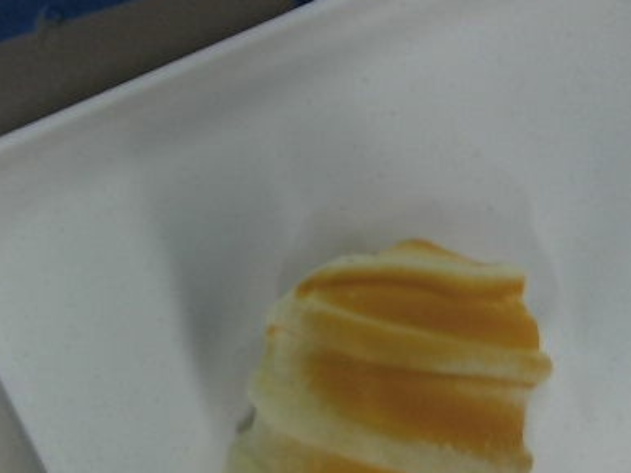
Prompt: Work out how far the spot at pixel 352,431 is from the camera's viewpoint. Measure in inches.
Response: 6.1

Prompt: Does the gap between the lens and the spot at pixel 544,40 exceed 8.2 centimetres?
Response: yep

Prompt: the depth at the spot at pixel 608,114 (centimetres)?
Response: 19.7

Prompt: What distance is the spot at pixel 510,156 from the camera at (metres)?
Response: 0.194

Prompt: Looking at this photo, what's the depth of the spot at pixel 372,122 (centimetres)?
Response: 18.8

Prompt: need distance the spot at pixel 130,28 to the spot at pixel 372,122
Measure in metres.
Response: 0.061

